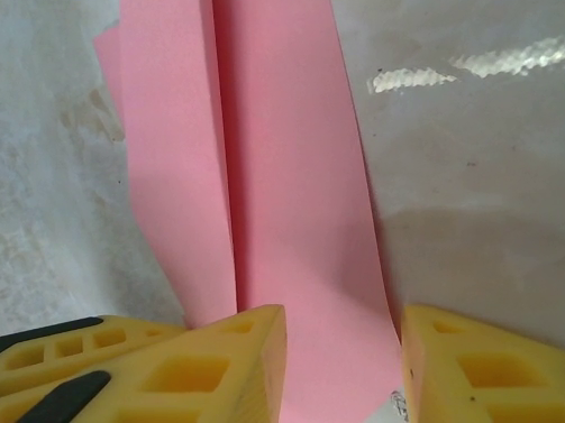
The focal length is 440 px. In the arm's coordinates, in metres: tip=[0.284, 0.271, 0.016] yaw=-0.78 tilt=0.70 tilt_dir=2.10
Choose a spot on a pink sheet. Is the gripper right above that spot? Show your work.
Pink sheet: at (302, 223)
Going straight down, the gripper lands at: (365, 309)
Offset right in the image ≈ -0.018 m
Offset up in the image ≈ 0.016 m
Image right, in the arm's axes = (cos(yaw), sin(yaw)) = (cos(-0.78), sin(-0.78)) = (0.711, -0.703)
Image up, in the arm's axes = (-sin(yaw), cos(yaw)) = (0.703, 0.711)
Move = offset right × image right + offset up × image up = -0.018 × (0.711, -0.703) + 0.016 × (0.703, 0.711) = (-0.002, 0.024) m
Target = tip + move = (0.284, 0.271) + (-0.002, 0.024) = (0.282, 0.295) m
Length of the move = √((-0.002)² + 0.024²) = 0.024 m
Lined up (within 0.02 m)? 0.024 ≥ 0.02, so no
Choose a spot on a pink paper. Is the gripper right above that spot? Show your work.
Pink paper: at (170, 80)
Going straight down, the gripper lands at: (365, 309)
Offset right in the image ≈ -0.063 m
Offset up in the image ≈ 0.047 m
Image right, in the arm's axes = (cos(yaw), sin(yaw)) = (cos(-0.78), sin(-0.78)) = (0.711, -0.703)
Image up, in the arm's axes = (-sin(yaw), cos(yaw)) = (0.703, 0.711)
Move = offset right × image right + offset up × image up = -0.063 × (0.711, -0.703) + 0.047 × (0.703, 0.711) = (-0.012, 0.078) m
Target = tip + move = (0.284, 0.271) + (-0.012, 0.078) = (0.272, 0.349) m
Length of the move = √((-0.012)² + 0.078²) = 0.079 m
Lined up (within 0.02 m)? 0.079 ≥ 0.02, so no
